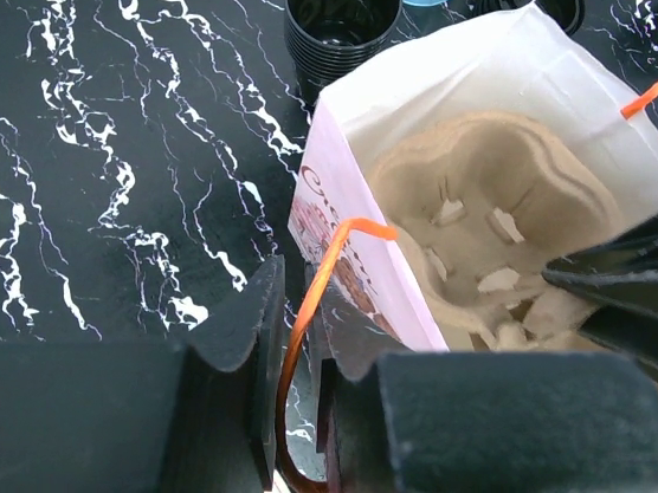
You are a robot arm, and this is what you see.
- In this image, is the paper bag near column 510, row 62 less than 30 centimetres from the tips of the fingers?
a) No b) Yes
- b) Yes
